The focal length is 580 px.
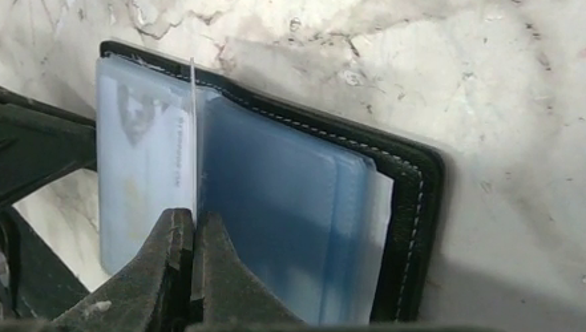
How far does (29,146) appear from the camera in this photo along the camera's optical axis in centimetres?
22.1

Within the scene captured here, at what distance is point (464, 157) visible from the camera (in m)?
0.125

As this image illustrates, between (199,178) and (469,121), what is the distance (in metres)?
0.085

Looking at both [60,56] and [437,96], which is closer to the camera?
[437,96]

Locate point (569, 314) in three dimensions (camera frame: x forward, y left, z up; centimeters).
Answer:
(11.6, -5.1, -2.8)

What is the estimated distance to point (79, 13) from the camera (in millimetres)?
248

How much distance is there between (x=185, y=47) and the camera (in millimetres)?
192

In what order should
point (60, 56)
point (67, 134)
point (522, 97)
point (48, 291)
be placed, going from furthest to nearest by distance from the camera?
point (48, 291), point (60, 56), point (67, 134), point (522, 97)

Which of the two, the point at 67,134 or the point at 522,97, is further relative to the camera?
the point at 67,134

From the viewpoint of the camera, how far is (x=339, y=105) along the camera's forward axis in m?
0.147

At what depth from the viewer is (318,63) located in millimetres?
150

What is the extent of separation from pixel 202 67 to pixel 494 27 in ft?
0.324

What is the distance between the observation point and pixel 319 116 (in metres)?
0.150

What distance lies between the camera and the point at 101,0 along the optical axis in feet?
0.754

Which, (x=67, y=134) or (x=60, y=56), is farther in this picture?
(x=60, y=56)

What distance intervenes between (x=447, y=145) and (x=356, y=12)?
3.8cm

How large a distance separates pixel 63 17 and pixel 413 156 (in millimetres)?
201

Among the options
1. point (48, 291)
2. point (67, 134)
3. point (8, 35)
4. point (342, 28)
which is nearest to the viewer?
point (342, 28)

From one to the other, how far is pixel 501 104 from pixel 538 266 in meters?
0.032

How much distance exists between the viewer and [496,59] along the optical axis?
11.7cm

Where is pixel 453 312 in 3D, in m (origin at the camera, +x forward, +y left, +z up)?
(0.134, -0.035, -0.033)

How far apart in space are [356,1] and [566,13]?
1.84 inches

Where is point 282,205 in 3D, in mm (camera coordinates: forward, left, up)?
(152, 3, -10)
